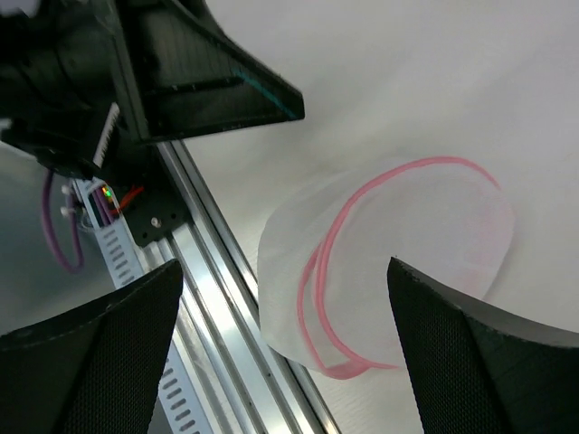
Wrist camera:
sensor-to-point x=197, y=45 distance (cm):
16.6
depth at point x=203, y=297 (cm):
37.0
point x=431, y=306 camera depth (cm):
10.4
point x=316, y=188 / point x=431, y=306 distance (cm):
26.4
